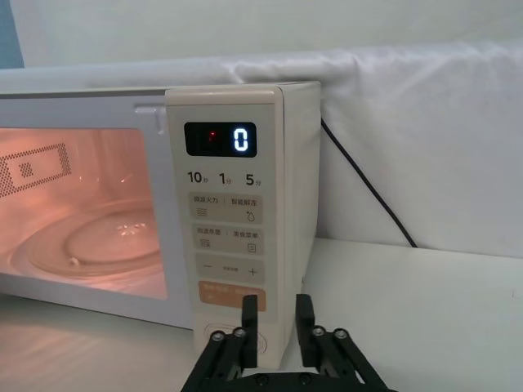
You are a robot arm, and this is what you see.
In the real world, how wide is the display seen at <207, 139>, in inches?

0.9 in

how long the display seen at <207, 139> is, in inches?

2.0 in

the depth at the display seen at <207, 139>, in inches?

8.9 in

